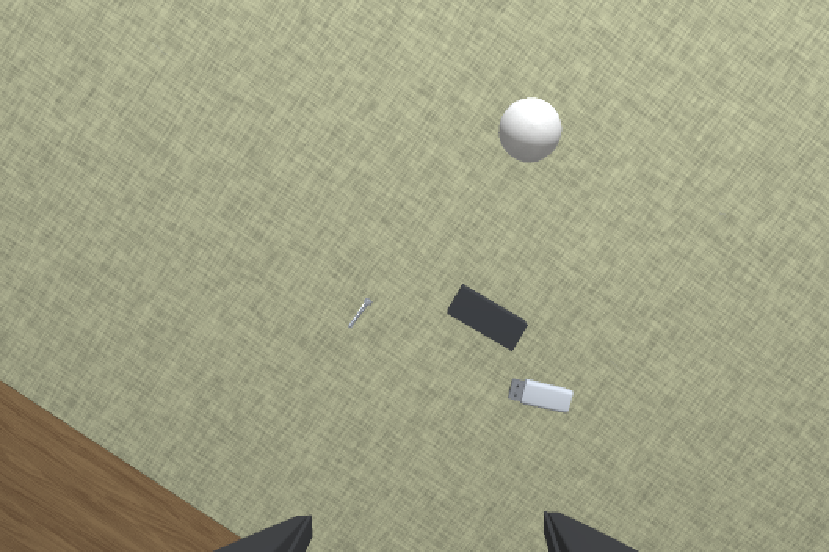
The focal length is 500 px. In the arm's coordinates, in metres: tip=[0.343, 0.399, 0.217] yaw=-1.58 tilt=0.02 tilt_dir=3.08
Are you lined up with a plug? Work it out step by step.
Plug: at (541, 395)
Where the gripper would land: (445, 370)
Error right in the picture ≈ 0.065 m
Error up in the picture ≈ -0.016 m
Picture right, in the arm's axes = (cos(yaw), sin(yaw)) = (cos(-1.58), sin(-1.58)) = (-0.009, -1.000)
Picture up, in the arm's axes = (-sin(yaw), cos(yaw)) = (1.000, -0.009)
Move = error right · picture right + error up · picture up = 0.065 · (-0.009, -1.000) + (-0.016) · (1.000, -0.009) = (-0.017, -0.065) m
Goal = tip + move = (0.343, 0.399) + (-0.017, -0.065) = (0.326, 0.334) m
Distance to move = √((-0.017)² + (-0.065)²) = 0.067 m
Lined up (within 0.02 m)? 0.067 ≥ 0.02, so no
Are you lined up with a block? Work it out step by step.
Block: at (486, 317)
Where the gripper would land: (445, 370)
Error right in the picture ≈ 0.028 m
Error up in the picture ≈ 0.041 m
Picture right, in the arm's axes = (cos(yaw), sin(yaw)) = (cos(-1.58), sin(-1.58)) = (-0.009, -1.000)
Picture up, in the arm's axes = (-sin(yaw), cos(yaw)) = (1.000, -0.009)
Move = error right · picture right + error up · picture up = 0.028 · (-0.009, -1.000) + 0.041 · (1.000, -0.009) = (0.041, -0.028) m
Goal = tip + move = (0.343, 0.399) + (0.041, -0.028) = (0.384, 0.371) m
Distance to move = √(0.041² + (-0.028)²) = 0.050 m
Lined up (within 0.02 m)? 0.050 ≥ 0.02, so no
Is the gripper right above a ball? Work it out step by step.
Ball: at (530, 129)
Where the gripper would land: (445, 370)
Error right in the picture ≈ 0.056 m
Error up in the picture ≈ 0.159 m
Picture right, in the arm's axes = (cos(yaw), sin(yaw)) = (cos(-1.58), sin(-1.58)) = (-0.009, -1.000)
Picture up, in the arm's axes = (-sin(yaw), cos(yaw)) = (1.000, -0.009)
Move = error right · picture right + error up · picture up = 0.056 · (-0.009, -1.000) + 0.159 · (1.000, -0.009) = (0.158, -0.057) m
Goal = tip + move = (0.343, 0.399) + (0.158, -0.057) = (0.501, 0.342) m
Distance to move = √(0.158² + (-0.057)²) = 0.168 m
Lined up (within 0.02 m)? 0.168 ≥ 0.02, so no
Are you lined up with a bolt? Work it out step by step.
Bolt: at (365, 303)
Where the gripper would land: (445, 370)
Error right in the picture ≈ -0.053 m
Error up in the picture ≈ 0.050 m
Picture right, in the arm's axes = (cos(yaw), sin(yaw)) = (cos(-1.58), sin(-1.58)) = (-0.009, -1.000)
Picture up, in the arm's axes = (-sin(yaw), cos(yaw)) = (1.000, -0.009)
Move = error right · picture right + error up · picture up = -0.053 · (-0.009, -1.000) + 0.050 · (1.000, -0.009) = (0.050, 0.053) m
Goal = tip + move = (0.343, 0.399) + (0.050, 0.053) = (0.393, 0.452) m
Distance to move = √(0.050² + 0.053²) = 0.073 m
Lined up (within 0.02 m)? 0.073 ≥ 0.02, so no
